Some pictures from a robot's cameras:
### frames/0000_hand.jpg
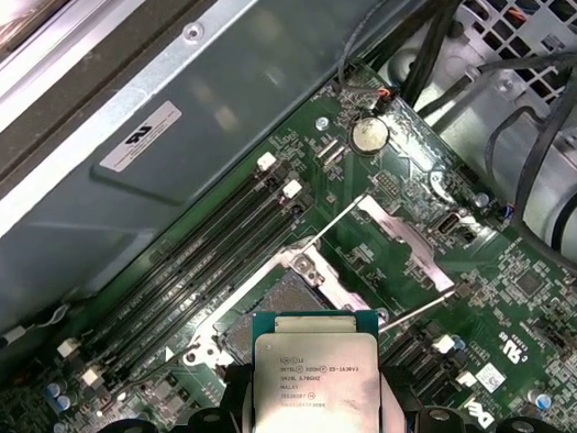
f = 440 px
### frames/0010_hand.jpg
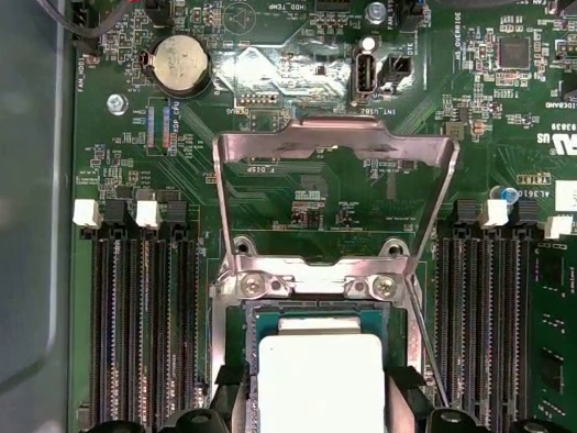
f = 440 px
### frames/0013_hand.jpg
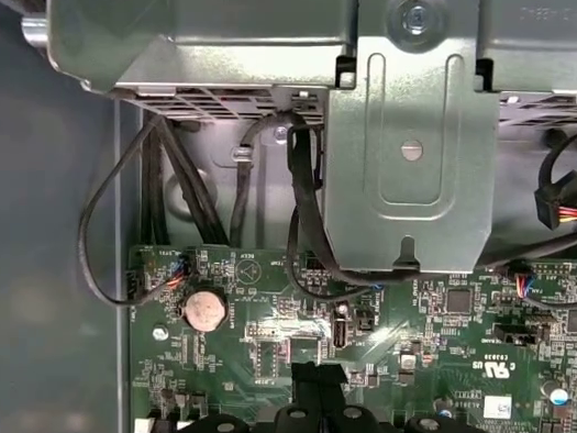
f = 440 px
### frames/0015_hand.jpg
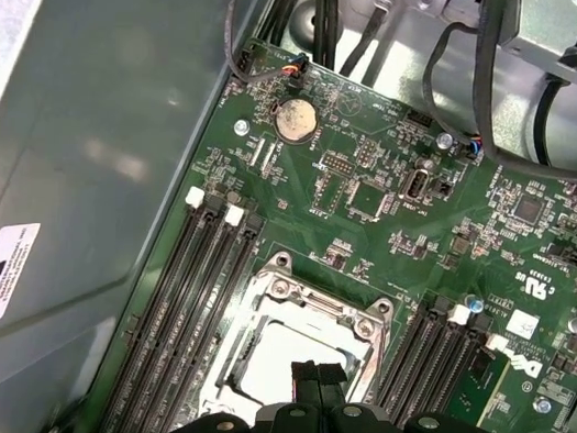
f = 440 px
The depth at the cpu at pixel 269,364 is 8 inches.
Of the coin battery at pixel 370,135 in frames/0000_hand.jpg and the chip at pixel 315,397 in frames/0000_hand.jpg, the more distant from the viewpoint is the coin battery.
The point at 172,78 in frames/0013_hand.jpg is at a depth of 5 inches.
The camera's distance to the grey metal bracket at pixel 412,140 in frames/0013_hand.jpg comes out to 5 inches.
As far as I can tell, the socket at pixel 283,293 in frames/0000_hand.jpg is 10 inches from the camera.
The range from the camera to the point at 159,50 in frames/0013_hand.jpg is 5 inches.
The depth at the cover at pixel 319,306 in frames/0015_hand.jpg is 8 inches.
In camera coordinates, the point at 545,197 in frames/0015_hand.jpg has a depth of 8 inches.
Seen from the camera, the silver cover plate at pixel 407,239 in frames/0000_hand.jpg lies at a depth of 10 inches.
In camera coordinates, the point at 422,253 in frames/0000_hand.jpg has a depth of 10 inches.
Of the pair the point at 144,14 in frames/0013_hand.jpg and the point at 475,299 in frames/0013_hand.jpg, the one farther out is the point at 475,299 in frames/0013_hand.jpg.
